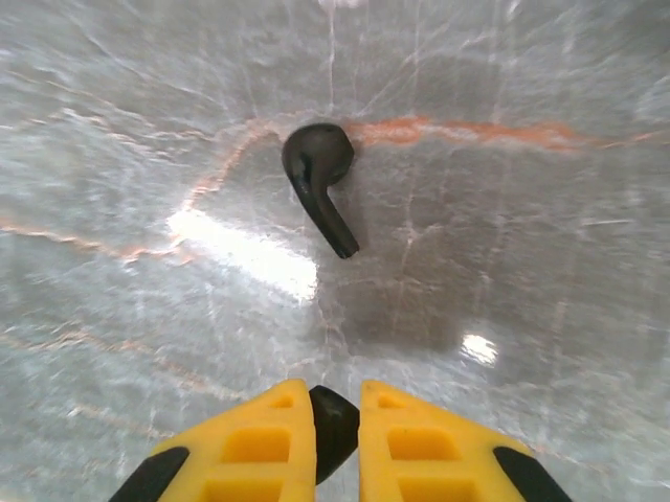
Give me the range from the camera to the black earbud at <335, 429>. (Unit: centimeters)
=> The camera is separated from the black earbud at <335, 429> by 8.7 cm.
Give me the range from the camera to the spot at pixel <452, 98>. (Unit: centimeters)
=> The camera is separated from the spot at pixel <452, 98> by 9.2 cm.
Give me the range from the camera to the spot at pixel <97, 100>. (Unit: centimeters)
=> The camera is separated from the spot at pixel <97, 100> by 10.7 cm.
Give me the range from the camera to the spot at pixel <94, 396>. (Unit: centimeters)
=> The camera is separated from the spot at pixel <94, 396> by 13.6 cm.
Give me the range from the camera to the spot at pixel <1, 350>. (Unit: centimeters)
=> The camera is separated from the spot at pixel <1, 350> by 13.8 cm.
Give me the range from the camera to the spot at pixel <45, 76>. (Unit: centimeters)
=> The camera is separated from the spot at pixel <45, 76> by 10.8 cm.
